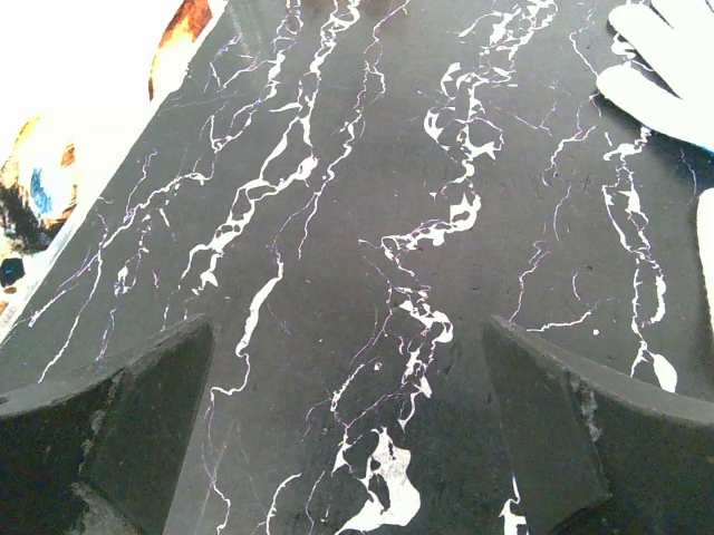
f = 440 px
- what is distance of point [485, 449] to the camera
- It's roughly 19 cm from the lens.
- what is distance of point [327, 124] to the camera
- It's roughly 31 cm from the lens.
- what is distance of point [519, 448] to the camera
- It's roughly 12 cm from the lens.
- what is distance of point [605, 516] to the camera
- It's roughly 8 cm from the lens.
- what is distance of point [536, 198] to the camera
- It's roughly 25 cm from the lens.
- what is distance of point [646, 369] to the camera
- It's roughly 20 cm from the lens.
- What is the depth value of point [397, 67]?
- 33 cm from the camera.
